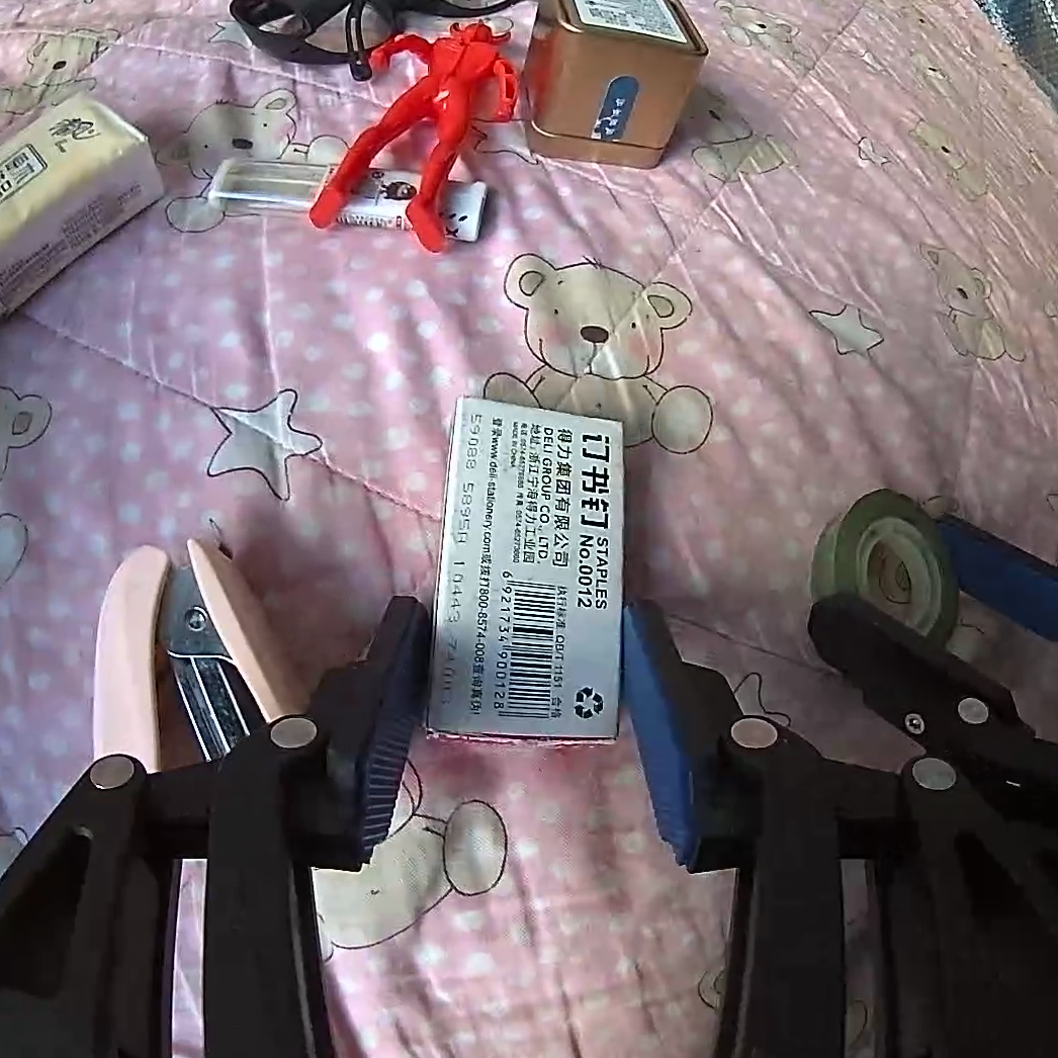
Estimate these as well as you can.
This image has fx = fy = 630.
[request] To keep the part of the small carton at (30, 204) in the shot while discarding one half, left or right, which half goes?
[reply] right
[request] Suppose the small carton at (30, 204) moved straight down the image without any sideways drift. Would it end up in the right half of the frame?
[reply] no
